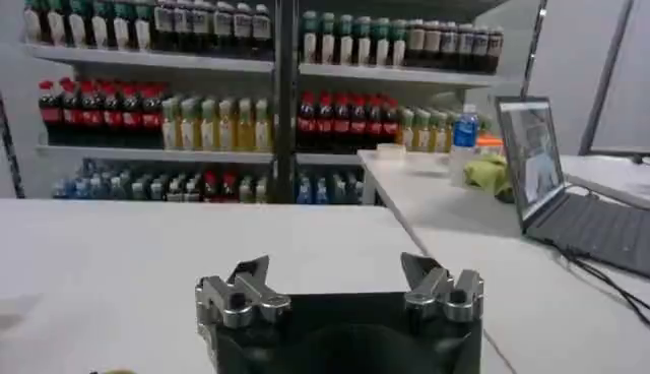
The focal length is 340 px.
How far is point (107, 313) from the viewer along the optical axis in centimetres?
34.8

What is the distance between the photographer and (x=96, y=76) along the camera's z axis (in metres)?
1.512

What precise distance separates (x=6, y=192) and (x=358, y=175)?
1.998 m

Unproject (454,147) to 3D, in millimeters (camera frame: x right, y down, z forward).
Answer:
(354, -128, 949)

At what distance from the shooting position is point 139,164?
1.549 meters

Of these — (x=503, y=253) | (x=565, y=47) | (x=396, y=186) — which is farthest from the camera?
(x=565, y=47)

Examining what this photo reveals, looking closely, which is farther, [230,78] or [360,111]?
[230,78]

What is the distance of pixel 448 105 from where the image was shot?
5.791 ft

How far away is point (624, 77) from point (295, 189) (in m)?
2.246

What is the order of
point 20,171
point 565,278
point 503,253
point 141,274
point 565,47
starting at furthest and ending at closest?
point 565,47 → point 20,171 → point 503,253 → point 565,278 → point 141,274

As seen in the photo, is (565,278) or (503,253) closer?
(565,278)

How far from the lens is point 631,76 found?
2110 millimetres

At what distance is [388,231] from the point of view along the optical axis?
1.940ft

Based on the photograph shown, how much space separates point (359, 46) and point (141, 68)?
38.30 inches

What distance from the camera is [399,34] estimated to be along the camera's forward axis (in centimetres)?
136.2

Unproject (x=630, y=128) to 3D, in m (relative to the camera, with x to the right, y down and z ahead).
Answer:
(2.011, -0.432, 2.224)

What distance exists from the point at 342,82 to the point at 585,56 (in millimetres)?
1607

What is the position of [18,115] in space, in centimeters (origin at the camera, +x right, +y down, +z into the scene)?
(-126.5, -31.7, 135.6)

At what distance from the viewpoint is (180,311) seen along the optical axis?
358 millimetres

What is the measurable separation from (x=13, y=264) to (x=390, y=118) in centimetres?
126.9

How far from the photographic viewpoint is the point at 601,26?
200.9 cm

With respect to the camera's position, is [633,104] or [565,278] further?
[633,104]

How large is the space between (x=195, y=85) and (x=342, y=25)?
745mm
